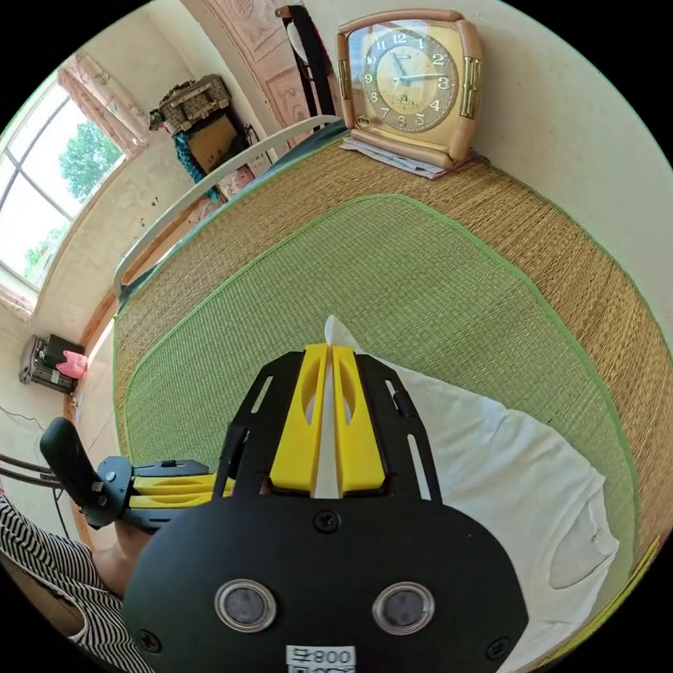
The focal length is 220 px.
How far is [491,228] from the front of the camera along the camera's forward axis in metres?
0.244

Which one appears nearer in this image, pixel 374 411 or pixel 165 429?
pixel 374 411

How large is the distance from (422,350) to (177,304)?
438mm

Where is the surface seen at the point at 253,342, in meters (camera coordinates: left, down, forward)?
(0.110, 0.007, 0.275)

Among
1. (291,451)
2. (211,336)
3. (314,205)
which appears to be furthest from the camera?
(314,205)

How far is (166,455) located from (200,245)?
1.442ft

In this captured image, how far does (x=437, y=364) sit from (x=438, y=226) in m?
0.196

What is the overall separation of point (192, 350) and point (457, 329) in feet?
1.214

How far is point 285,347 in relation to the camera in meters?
0.258

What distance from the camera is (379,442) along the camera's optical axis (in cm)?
6.8

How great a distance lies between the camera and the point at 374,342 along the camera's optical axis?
0.231 meters

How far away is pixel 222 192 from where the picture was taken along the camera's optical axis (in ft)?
4.372

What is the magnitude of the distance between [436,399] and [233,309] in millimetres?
297

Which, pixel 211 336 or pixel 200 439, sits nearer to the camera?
pixel 200 439

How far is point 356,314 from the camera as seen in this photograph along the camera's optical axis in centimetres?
25.0

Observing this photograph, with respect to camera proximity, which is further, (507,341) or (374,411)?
(507,341)

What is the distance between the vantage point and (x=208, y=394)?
0.263 meters

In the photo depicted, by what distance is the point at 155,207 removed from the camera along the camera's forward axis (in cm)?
152.9

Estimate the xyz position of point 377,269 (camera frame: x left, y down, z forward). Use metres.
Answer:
(-0.052, -0.084, 0.266)

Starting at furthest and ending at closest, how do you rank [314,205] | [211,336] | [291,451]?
[314,205] → [211,336] → [291,451]

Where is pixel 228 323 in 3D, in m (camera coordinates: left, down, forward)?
(0.161, -0.021, 0.301)

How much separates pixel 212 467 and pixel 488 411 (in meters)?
0.317

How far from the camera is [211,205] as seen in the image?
1584 millimetres
